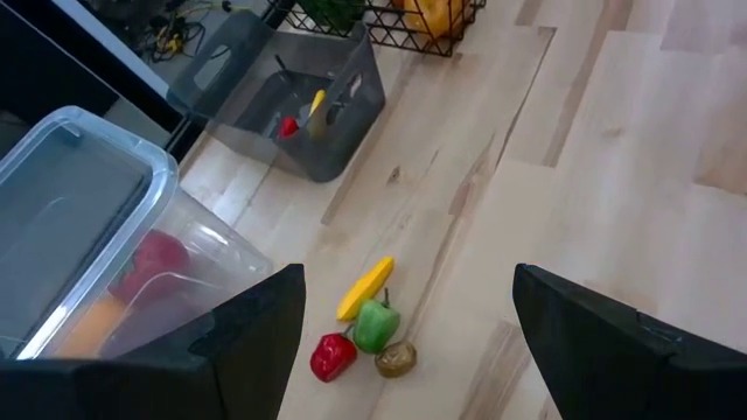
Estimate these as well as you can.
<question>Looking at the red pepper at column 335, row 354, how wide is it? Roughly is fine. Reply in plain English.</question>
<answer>Around 34 millimeters, I'd say.</answer>
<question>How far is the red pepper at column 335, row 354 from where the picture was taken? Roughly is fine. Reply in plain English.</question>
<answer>Maybe 270 millimeters.</answer>
